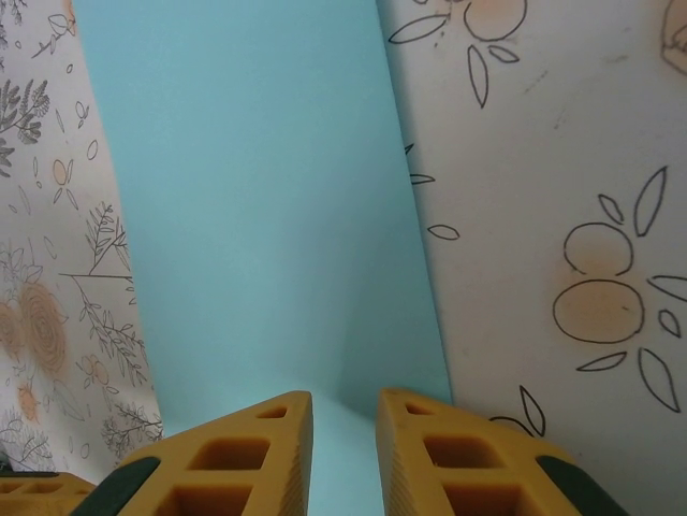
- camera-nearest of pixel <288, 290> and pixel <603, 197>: pixel <603, 197>
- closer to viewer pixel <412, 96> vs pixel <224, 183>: pixel <412, 96>
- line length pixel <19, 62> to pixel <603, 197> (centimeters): 19.4
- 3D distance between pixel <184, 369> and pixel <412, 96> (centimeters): 10.5
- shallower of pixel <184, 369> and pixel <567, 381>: pixel <567, 381>
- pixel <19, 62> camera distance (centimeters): 15.5
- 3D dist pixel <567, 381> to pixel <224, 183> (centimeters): 8.7
